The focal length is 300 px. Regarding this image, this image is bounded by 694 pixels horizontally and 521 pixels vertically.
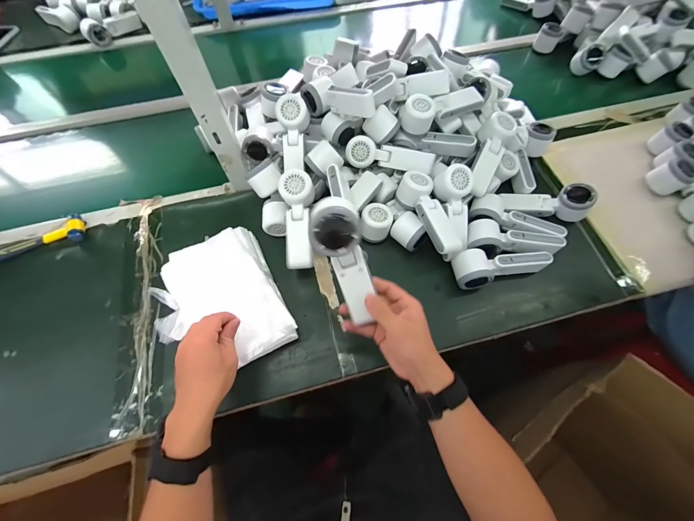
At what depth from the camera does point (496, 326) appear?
49.9cm

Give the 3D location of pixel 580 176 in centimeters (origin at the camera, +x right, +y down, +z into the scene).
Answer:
(50.1, -18.1, 63.5)

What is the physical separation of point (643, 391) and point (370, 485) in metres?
0.713

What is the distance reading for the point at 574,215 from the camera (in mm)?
563

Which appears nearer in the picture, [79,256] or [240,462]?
[79,256]

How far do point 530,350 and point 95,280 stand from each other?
134.1cm

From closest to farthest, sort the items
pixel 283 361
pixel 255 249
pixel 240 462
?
pixel 283 361
pixel 255 249
pixel 240 462

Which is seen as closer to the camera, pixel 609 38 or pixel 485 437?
pixel 485 437

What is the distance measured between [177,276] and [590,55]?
1051 mm

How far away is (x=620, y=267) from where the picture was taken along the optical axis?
549 millimetres

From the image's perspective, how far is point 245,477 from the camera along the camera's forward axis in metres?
0.631

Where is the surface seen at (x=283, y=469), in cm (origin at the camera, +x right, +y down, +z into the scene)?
(-13.5, 44.0, 62.4)

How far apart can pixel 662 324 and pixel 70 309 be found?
3.874ft

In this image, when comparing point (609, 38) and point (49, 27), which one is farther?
point (49, 27)

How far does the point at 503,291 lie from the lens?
1.745ft

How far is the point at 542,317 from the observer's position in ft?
1.658

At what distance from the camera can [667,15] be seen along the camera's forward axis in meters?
0.731

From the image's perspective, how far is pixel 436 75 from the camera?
1.859ft

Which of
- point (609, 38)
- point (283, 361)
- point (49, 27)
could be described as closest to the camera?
point (283, 361)

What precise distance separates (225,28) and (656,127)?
47.39 inches

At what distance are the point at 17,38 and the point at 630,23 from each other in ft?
5.777

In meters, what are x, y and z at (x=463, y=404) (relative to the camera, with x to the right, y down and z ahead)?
(0.138, 0.170, 0.352)

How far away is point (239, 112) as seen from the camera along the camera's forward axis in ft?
2.337
